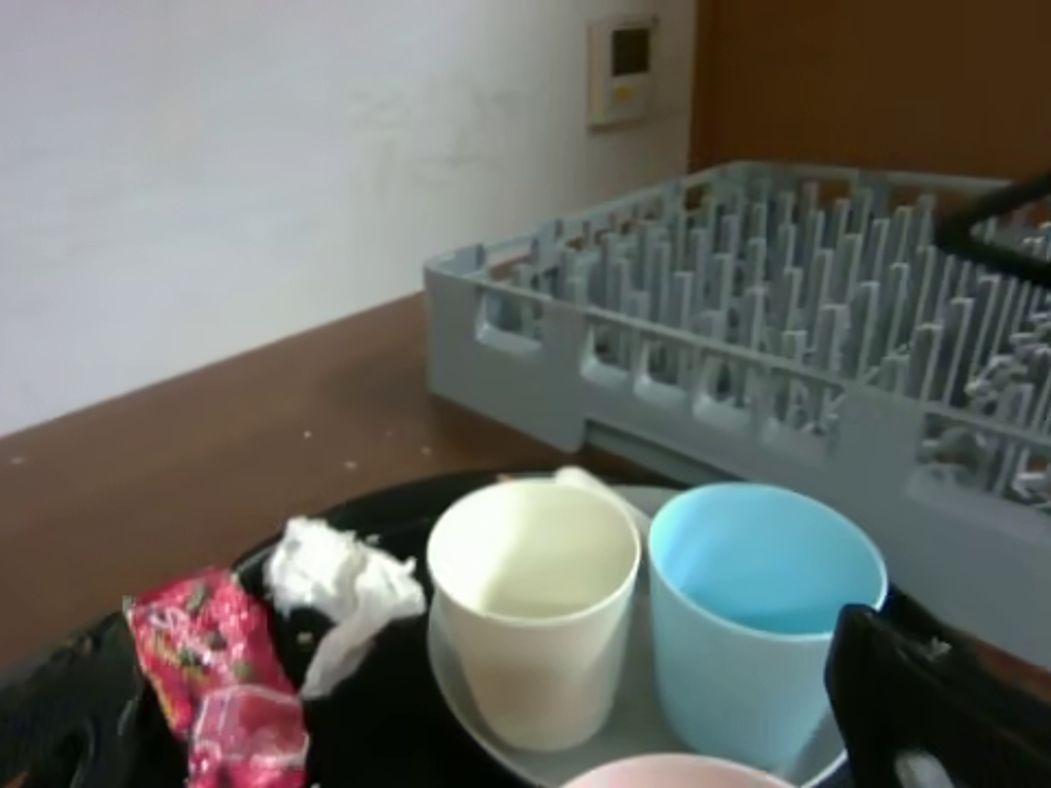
Given that the white cup at (533, 543) won't move, must the red snack wrapper at (231, 703) go left or right to reach it?
right

Would a person carrying the white cup at (533, 543) over to the tissue at (333, 576) have to move it toward the right or the left side of the photo?
left

At a 200 millimetres opening, is the white cup at (533, 543) narrow enough for the gripper fingers? Answer yes or no.
yes

Which vertical direction in the frame gets the tissue at (333, 576) over to the red snack wrapper at (231, 703)?
down

